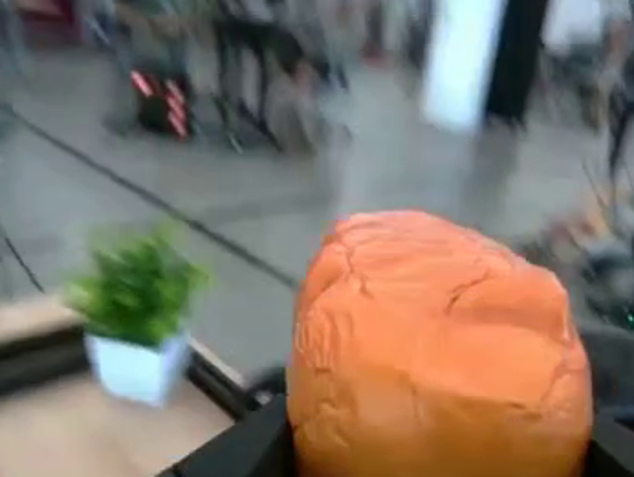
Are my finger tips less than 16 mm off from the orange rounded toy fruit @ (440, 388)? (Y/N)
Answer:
N.
